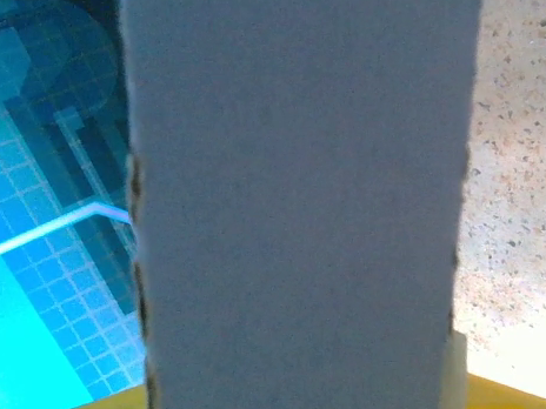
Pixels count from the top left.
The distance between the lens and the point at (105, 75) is 73 centimetres.
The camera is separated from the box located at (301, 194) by 5 centimetres.
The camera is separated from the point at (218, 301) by 5 centimetres.
